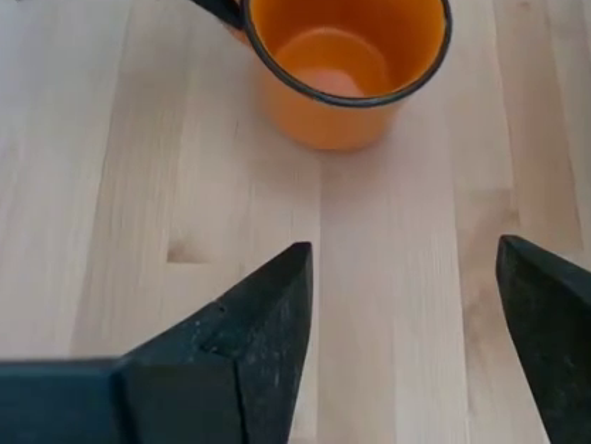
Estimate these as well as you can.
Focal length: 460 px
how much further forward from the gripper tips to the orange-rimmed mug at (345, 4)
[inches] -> Still 9 in.
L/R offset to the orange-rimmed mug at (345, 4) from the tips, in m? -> Close to 0.02 m to the left.
